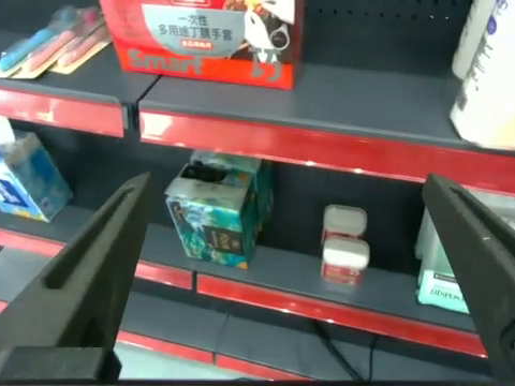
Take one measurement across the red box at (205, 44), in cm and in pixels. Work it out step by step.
Real size ≈ 23.2 cm
Endpoints: (114, 44), (300, 44)
Apparent size = 300 - 114 = 186 px
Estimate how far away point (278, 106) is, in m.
0.407
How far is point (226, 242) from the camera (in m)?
0.640
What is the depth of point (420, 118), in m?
0.388
